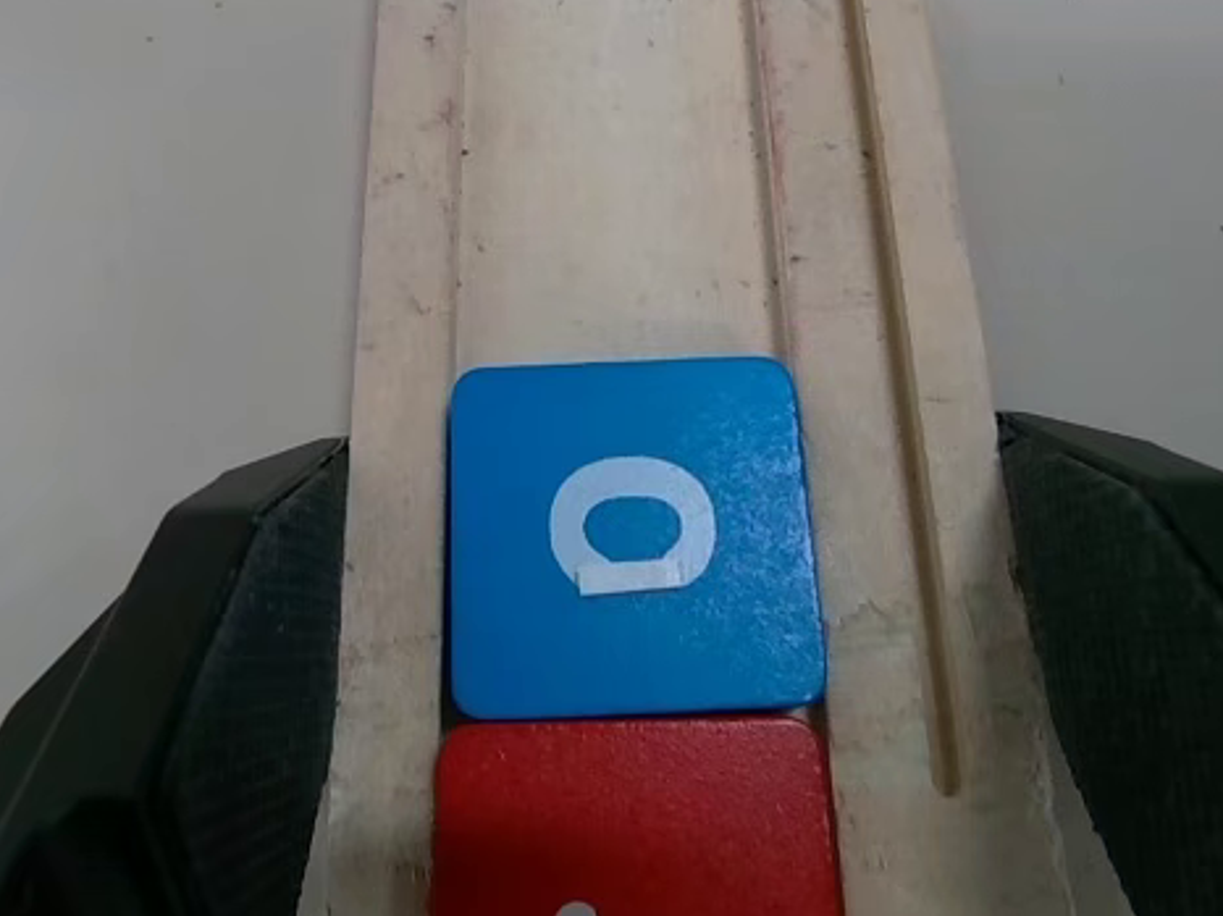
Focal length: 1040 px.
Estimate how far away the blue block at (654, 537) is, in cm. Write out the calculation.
Actual span ≈ 3.1 cm
Opposite edges: (449, 545), (809, 531)
Span in pixels = √((809 − 449)² + (545 − 531)²) = 360 px
Distance from the camera = focal length × actual span / span in pixels = 1040 × 3.1 / 360 = 9.0 cm
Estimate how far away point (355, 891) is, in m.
0.083
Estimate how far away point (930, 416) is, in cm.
9.6
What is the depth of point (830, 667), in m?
0.089
